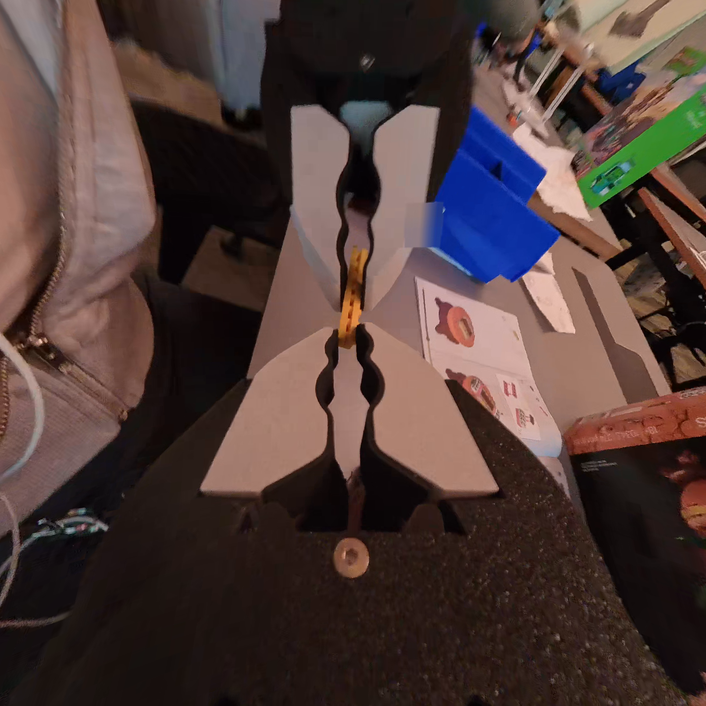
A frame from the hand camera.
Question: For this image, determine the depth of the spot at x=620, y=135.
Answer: 26.3 in.

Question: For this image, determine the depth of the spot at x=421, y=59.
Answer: 4.8 in.

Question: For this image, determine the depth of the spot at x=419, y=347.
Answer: 12.3 in.

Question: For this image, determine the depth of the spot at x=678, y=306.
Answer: 62.2 in.

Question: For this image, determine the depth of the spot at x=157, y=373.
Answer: 10.4 in.

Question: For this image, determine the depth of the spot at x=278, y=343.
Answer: 9.4 in.

